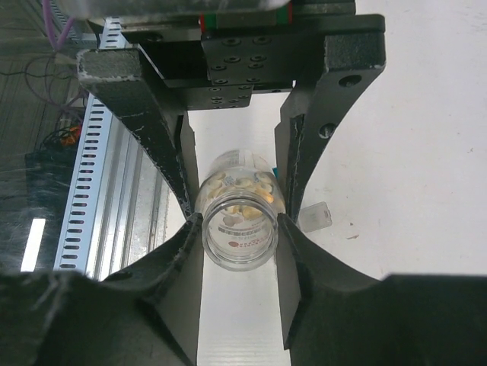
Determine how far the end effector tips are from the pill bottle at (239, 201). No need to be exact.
2 cm
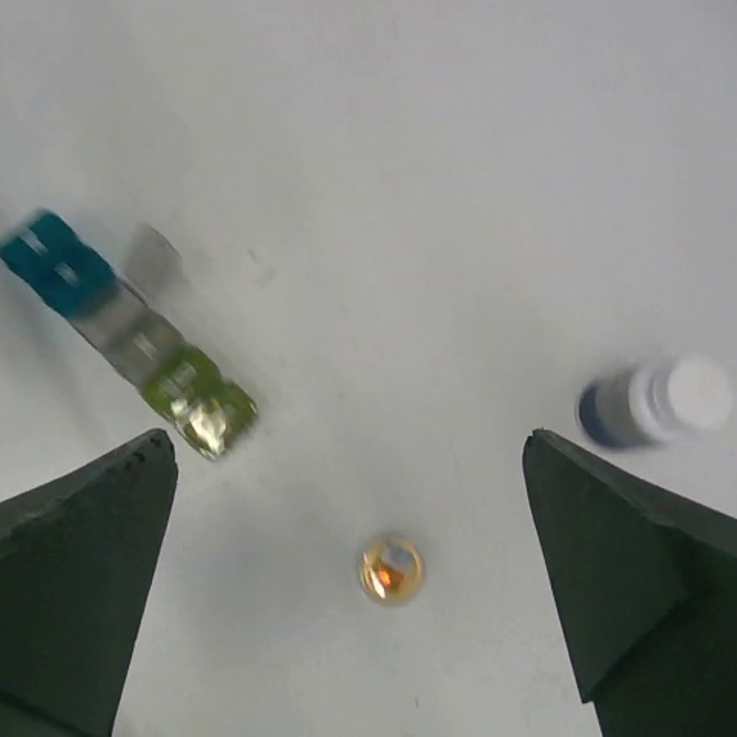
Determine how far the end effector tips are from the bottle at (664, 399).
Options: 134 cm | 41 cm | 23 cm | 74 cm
23 cm
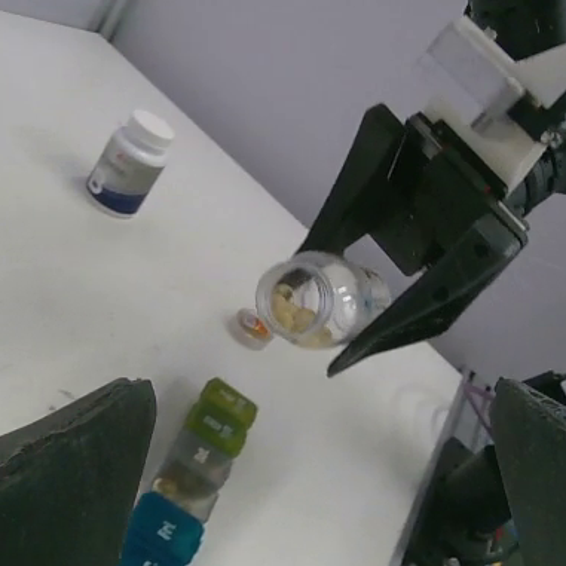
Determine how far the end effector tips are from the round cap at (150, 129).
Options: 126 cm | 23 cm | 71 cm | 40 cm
40 cm
